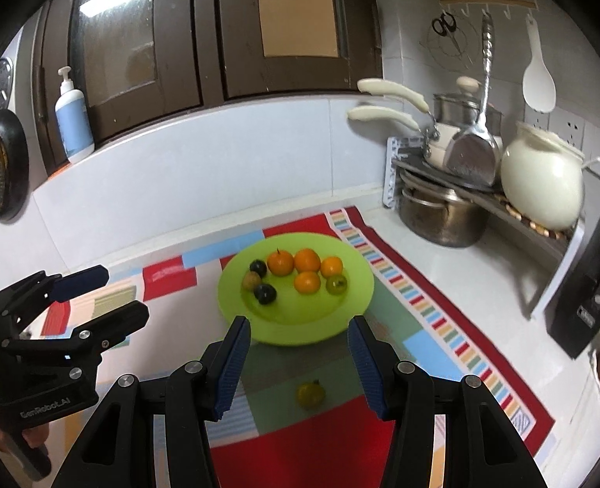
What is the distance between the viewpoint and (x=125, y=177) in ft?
1.03

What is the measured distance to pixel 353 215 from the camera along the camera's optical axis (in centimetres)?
47.8

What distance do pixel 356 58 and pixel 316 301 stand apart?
0.51 m

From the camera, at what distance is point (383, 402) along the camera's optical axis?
0.06 m

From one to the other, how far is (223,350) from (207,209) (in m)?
0.36

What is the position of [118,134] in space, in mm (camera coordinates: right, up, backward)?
(-336, 209, -318)

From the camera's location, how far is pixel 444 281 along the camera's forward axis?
329 millimetres

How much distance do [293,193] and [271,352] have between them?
300 mm

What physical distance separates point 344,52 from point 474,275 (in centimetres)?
51.8

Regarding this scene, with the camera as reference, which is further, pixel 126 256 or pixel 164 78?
pixel 126 256

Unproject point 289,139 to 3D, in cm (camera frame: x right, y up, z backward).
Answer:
(-1.8, 18.6, -39.8)

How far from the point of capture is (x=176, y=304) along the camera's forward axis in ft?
1.08

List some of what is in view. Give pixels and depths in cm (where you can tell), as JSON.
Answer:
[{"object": "white ceramic pot", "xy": [541, 187]}, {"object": "soap bottle", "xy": [73, 116]}, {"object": "green plate", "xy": [280, 319], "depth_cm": 29.4}]

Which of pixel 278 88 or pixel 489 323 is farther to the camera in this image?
pixel 278 88

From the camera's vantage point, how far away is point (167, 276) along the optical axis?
0.38 m

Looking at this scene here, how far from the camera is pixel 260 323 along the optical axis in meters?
0.28

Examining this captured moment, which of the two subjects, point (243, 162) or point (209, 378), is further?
point (243, 162)

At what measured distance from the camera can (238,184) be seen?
0.41 m
